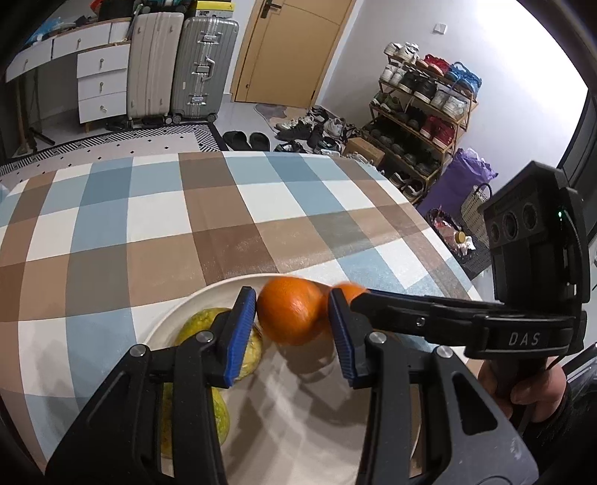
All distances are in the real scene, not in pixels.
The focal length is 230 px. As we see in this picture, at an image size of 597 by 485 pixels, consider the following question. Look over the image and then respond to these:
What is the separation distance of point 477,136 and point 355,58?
1.41 m

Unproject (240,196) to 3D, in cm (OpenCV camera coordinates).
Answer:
(-6.0, -4.3, 25.9)

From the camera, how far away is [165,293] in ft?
0.51

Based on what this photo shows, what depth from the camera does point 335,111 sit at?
7.016 ft

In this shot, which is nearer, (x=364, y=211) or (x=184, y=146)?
(x=364, y=211)

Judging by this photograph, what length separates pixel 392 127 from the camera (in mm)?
1496

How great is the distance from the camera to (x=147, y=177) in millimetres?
233

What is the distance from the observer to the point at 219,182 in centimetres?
26.4

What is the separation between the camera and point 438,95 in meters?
1.02

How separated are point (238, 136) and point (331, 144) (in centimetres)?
61.5

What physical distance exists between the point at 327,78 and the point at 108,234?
2582mm

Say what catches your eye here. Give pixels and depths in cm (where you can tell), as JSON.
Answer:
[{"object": "white plate", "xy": [179, 317], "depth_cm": 12.4}, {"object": "counter", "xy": [149, 231], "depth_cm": 18.7}, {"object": "shoe rack", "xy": [422, 105]}, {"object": "wooden door", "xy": [291, 49], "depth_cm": 164.0}]

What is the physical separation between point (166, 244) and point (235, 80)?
6.831 ft

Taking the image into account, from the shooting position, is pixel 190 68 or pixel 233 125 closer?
pixel 190 68

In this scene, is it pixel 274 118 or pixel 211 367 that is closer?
pixel 211 367

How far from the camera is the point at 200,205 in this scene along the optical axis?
0.754 ft

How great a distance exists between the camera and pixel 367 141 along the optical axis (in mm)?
1541

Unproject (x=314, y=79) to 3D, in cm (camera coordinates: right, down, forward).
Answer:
(23.1, -162.1, 202.1)
